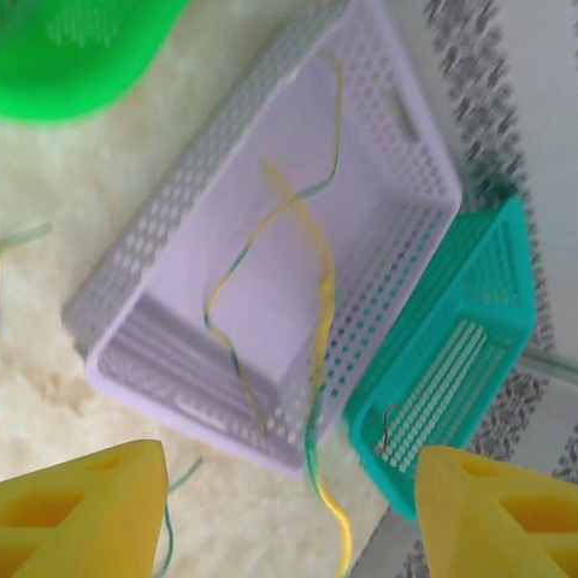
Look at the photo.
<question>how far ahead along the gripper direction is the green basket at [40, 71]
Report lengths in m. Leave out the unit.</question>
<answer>0.170</answer>
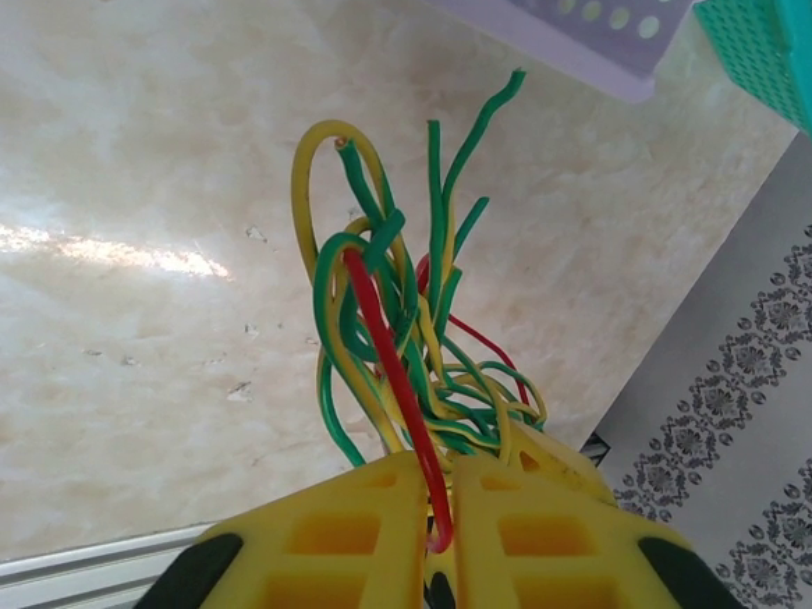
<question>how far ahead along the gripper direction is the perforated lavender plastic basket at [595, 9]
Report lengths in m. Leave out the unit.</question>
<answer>0.200</answer>
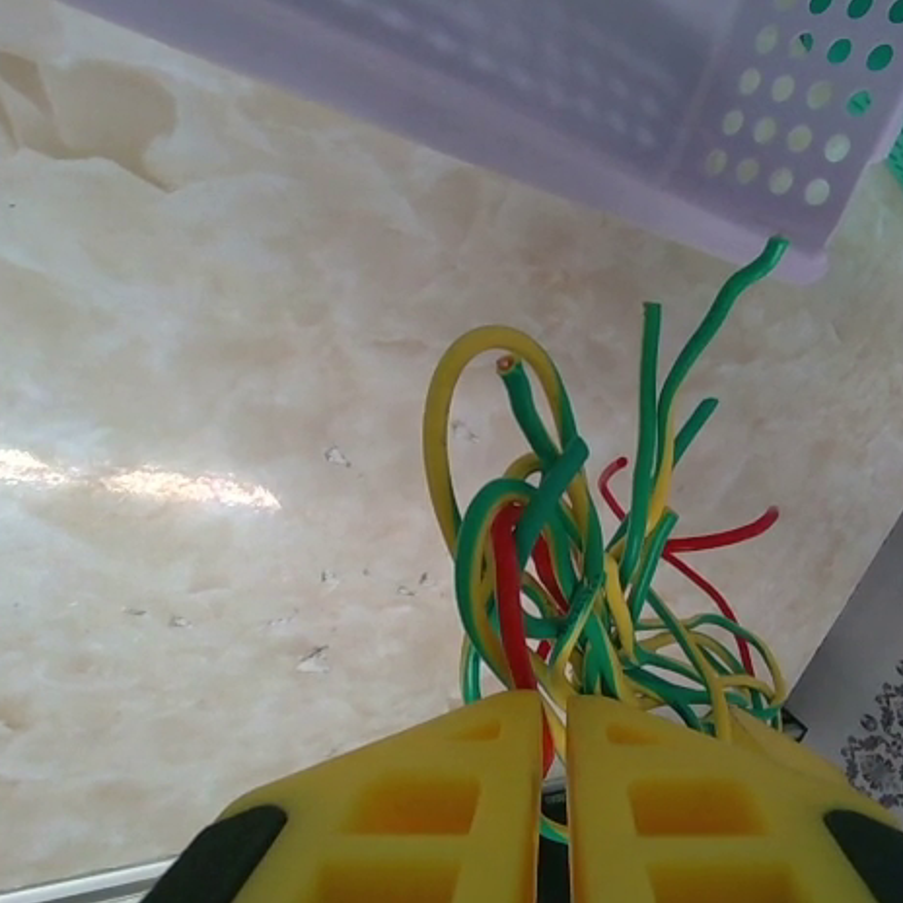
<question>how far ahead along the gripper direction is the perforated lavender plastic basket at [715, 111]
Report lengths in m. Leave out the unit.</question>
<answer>0.245</answer>
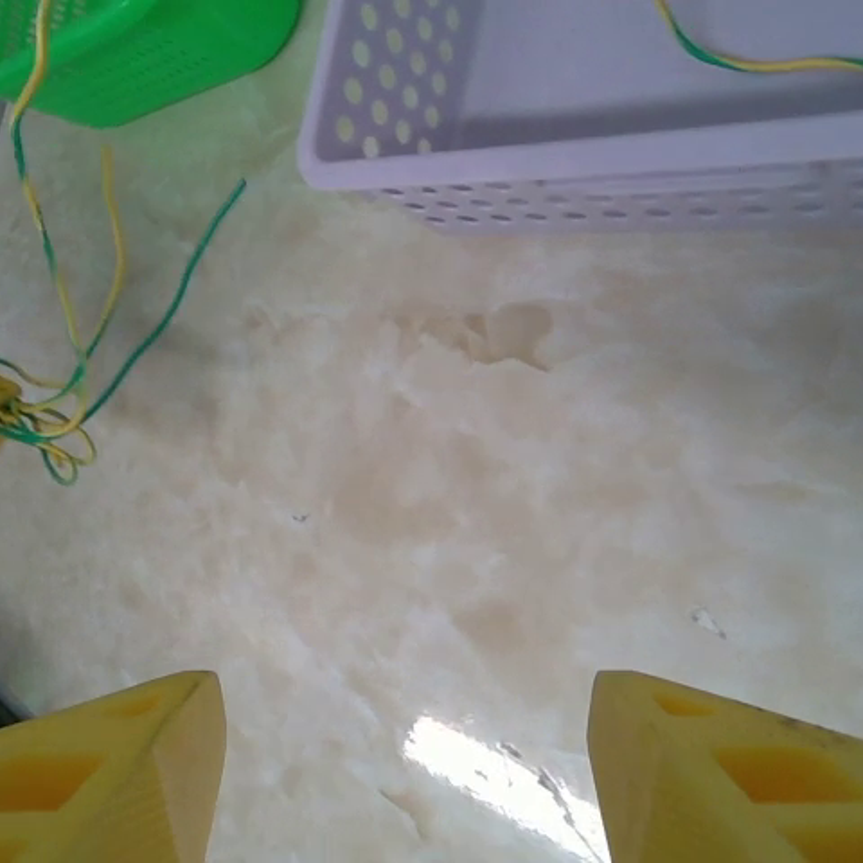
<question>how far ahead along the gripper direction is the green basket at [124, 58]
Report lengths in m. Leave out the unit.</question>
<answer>0.346</answer>
